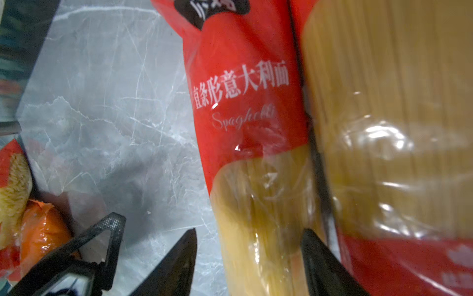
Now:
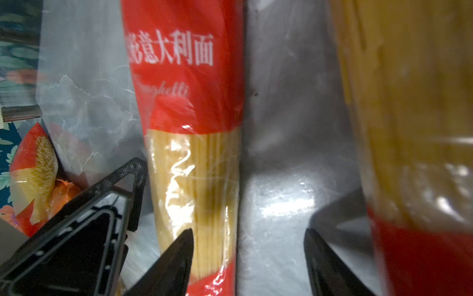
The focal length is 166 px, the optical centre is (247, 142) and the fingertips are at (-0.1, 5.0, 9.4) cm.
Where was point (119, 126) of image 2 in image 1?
[118, 149]
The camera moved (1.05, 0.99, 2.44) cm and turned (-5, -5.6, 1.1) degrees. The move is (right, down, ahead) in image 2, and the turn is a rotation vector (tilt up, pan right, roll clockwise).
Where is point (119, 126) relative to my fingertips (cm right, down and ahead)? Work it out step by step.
Match in image 1: (118, 149)
Lens distortion: small
With the camera's turn undone = (118, 149) rotated by (5, 5.6, -1.1) degrees = (142, 137)
Parallax in x = 142 - 119 = 23 px
Pixels from centre = 142 - 247 = -105 px
Depth = (focal length · move right - pixels from centre · move ahead) / parallax = (166 · 1.05 - (-105) · 2.44) / 23 = (174.3 - (-256.2)) / 23 = 430.5 / 23 = 18.7 cm
Right of the camera = (x - centre x) · depth / focal length = (119 - 247) · 18.7 / 166 = -14.4 cm
Down from the camera = (y - centre y) · depth / focal length = (126 - 142) · 18.7 / 166 = -1.8 cm
From the fingertips = (right, down, depth) - fingertips = (-14.4, -1.8, 18.7) - (-0.1, 5.0, 9.4) = (-14.3, -6.8, 9.3) cm
Between the fingers? no
